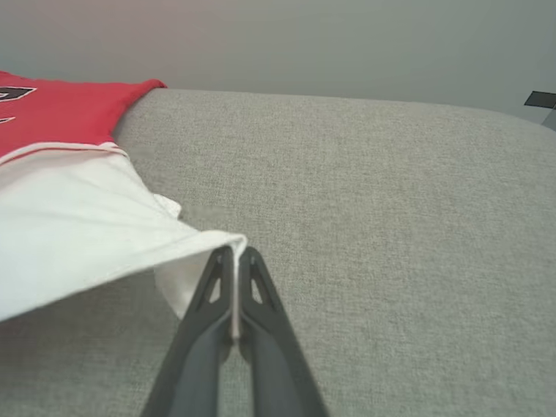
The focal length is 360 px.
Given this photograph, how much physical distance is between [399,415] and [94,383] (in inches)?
5.00

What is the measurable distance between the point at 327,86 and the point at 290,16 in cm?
10.2

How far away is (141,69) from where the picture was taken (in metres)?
0.491

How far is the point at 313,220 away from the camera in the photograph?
0.213m

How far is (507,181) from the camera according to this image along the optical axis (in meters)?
0.263

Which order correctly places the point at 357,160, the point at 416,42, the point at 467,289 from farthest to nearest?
the point at 416,42 > the point at 357,160 > the point at 467,289

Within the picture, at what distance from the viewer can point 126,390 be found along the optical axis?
13.7 centimetres

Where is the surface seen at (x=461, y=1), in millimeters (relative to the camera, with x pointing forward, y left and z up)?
(409, -192, 217)

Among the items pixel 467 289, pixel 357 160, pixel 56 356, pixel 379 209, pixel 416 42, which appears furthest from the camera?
pixel 416 42

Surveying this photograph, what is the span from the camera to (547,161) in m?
0.291

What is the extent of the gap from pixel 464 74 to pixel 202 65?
32.6 cm

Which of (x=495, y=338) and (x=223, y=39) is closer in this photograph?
(x=495, y=338)

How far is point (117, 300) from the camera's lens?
0.533 feet

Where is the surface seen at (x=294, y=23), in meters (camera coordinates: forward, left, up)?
(0.435, -0.019, 0.218)

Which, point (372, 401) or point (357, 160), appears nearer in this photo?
point (372, 401)

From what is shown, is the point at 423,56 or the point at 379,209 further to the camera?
the point at 423,56

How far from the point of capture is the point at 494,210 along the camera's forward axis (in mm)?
240

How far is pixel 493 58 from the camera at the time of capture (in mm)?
454

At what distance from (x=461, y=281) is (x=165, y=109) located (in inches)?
9.34

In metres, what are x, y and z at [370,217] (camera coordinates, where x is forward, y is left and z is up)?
(0.221, -0.053, -0.006)

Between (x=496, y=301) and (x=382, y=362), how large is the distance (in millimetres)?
74

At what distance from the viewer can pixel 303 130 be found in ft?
0.917

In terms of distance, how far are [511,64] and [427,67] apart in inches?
3.63
